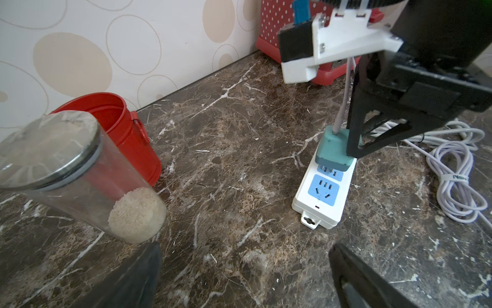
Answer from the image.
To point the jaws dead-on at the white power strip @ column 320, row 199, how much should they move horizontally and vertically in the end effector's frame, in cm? Right by 9.9 centimetres; down by 6.3 centimetres
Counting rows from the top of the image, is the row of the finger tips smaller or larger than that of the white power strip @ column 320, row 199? Larger
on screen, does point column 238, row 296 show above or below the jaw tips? Below
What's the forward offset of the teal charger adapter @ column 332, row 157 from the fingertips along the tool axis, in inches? 4.9 inches
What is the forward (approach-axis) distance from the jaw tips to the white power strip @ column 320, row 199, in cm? 11.3 centimetres
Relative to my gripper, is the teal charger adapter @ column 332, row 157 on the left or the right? Right
